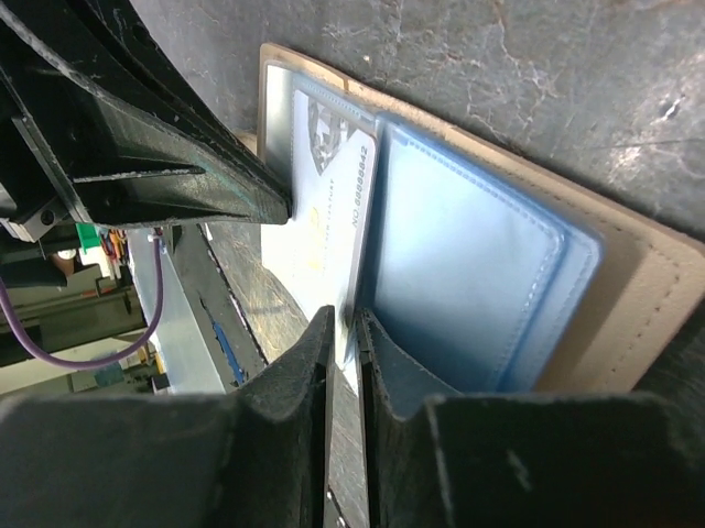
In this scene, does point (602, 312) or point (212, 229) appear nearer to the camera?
point (602, 312)

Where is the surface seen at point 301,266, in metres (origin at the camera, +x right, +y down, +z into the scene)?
(-0.020, 0.000, 0.177)

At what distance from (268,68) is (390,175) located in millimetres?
79

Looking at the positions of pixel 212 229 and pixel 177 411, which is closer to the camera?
pixel 177 411

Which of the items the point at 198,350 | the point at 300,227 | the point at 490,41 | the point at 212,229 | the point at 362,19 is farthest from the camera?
the point at 198,350

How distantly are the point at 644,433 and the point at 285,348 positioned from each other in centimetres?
21.5

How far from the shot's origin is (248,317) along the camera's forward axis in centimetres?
28.4

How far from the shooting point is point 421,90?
110 mm

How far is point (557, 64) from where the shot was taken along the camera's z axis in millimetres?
80

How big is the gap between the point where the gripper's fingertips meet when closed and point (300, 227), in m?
0.04

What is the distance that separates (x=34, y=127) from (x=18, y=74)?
17 millimetres

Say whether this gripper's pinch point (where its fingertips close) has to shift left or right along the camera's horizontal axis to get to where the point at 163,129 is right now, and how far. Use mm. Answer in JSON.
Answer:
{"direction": "left", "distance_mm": 61}

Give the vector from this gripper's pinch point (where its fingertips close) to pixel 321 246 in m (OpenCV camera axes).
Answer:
(-0.009, -0.024, 0.008)

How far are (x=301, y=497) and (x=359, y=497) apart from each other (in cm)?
15.7

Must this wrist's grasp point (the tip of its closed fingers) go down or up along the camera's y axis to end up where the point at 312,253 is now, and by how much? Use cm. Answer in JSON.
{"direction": "up", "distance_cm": 2.2}

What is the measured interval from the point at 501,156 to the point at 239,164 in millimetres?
101

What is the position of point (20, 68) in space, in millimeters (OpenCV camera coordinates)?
(-103, -62, 134)

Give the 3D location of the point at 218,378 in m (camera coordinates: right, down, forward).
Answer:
(-0.121, 0.104, 0.394)

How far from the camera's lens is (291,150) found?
0.529ft

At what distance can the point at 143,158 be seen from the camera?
164mm

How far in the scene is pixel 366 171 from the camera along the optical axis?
0.401ft

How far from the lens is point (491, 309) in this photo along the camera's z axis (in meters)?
0.10

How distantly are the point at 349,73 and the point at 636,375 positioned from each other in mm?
110

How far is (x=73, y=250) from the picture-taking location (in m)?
1.03

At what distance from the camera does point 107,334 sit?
529.1 centimetres

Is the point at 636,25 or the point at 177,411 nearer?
the point at 177,411

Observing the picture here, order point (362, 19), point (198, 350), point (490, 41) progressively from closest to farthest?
point (490, 41) < point (362, 19) < point (198, 350)
